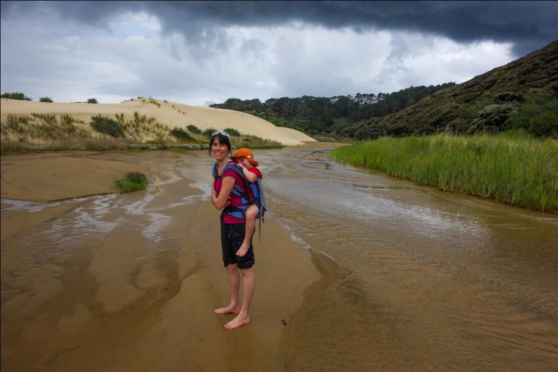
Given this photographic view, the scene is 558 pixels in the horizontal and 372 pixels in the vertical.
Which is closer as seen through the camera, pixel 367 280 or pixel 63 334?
pixel 63 334

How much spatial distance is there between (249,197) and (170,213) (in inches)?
157

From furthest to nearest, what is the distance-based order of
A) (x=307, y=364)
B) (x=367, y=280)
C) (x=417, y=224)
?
(x=417, y=224), (x=367, y=280), (x=307, y=364)

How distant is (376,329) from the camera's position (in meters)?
2.78

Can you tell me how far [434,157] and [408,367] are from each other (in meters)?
10.8

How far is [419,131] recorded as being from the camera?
28.4 meters

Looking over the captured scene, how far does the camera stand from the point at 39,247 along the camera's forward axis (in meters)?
4.17

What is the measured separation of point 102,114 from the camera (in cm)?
2703

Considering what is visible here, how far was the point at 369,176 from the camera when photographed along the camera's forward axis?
1366 cm

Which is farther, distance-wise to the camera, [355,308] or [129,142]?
[129,142]

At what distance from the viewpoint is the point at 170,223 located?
5.54 metres

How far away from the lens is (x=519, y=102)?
2012cm

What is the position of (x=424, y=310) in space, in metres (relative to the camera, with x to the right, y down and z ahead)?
(1.41, 1.21, 3.11)

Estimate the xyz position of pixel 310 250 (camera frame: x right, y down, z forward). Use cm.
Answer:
(46, 92, 460)

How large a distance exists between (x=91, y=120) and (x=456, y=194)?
25.4 metres

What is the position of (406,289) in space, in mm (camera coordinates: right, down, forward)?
(1394, 1135, 3521)

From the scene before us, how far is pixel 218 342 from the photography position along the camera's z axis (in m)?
2.55

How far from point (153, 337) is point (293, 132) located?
57786mm

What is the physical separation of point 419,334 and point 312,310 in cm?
94

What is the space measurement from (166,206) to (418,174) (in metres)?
8.81

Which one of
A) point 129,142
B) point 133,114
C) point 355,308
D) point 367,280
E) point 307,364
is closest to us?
point 307,364

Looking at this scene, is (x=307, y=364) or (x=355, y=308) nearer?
(x=307, y=364)

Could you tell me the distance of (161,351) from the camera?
238 cm
